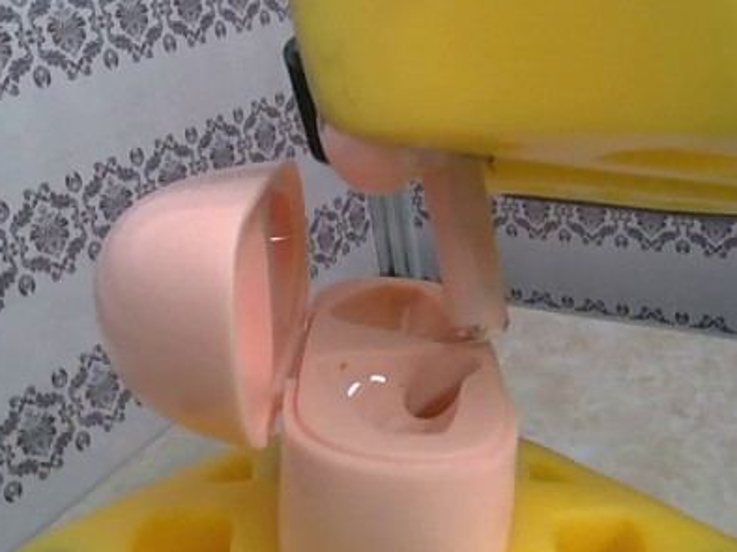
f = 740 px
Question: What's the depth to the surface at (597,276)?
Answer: 77.2 cm

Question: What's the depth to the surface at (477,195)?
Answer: 7.5 cm

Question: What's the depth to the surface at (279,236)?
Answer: 8.3 cm

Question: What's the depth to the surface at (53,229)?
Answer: 53.2 cm

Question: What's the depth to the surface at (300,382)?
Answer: 6.6 cm

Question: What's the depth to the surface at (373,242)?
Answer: 87.5 cm

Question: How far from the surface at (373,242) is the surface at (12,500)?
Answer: 47.1 cm

